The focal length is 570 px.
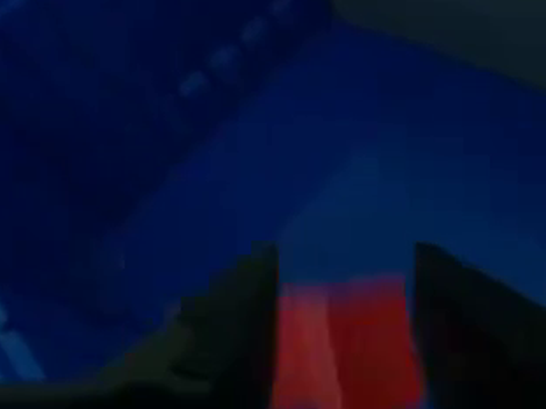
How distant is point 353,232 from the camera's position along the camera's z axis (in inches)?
15.10

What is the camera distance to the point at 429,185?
0.384 metres

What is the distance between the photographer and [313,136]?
0.436 meters

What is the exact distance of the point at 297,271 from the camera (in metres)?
0.383

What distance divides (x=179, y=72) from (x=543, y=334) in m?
0.377

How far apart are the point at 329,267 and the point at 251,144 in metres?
0.128

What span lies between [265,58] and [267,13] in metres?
0.037

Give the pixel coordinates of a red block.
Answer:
[343, 353]

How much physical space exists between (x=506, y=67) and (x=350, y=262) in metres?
0.184

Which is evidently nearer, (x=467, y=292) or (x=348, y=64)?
(x=467, y=292)

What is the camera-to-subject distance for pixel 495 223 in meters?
0.355

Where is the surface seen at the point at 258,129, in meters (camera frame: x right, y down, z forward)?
(-0.011, -0.061, 0.457)

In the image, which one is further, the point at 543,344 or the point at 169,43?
the point at 169,43

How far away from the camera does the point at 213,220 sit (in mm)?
429

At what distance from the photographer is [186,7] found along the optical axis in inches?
15.45

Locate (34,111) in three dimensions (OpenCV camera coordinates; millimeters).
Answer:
(-149, -59, 358)

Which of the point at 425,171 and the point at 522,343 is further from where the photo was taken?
the point at 425,171

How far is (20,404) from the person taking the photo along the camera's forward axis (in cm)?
3.6
